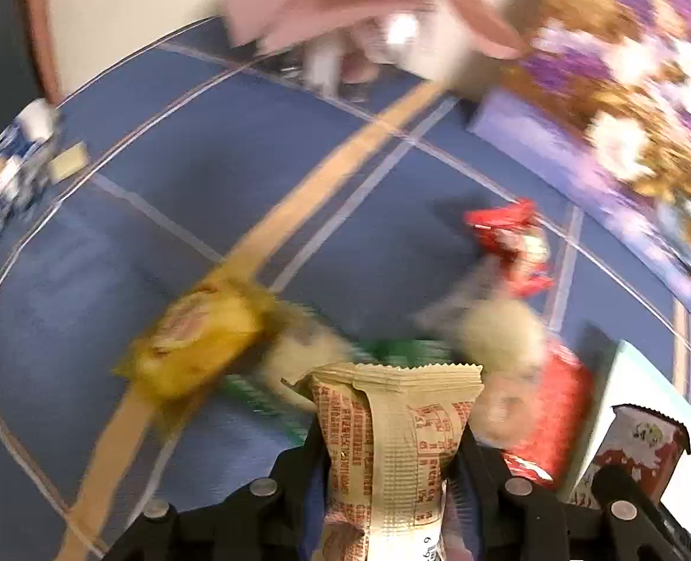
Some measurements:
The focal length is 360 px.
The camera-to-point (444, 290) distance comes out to 10.3in.
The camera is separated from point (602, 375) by 9.4in.
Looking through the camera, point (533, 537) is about 1.9in away.
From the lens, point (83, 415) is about 6.8in away.
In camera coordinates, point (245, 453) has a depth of 7.2in.
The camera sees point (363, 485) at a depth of 3.2in.
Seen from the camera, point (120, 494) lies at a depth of 6.0in.
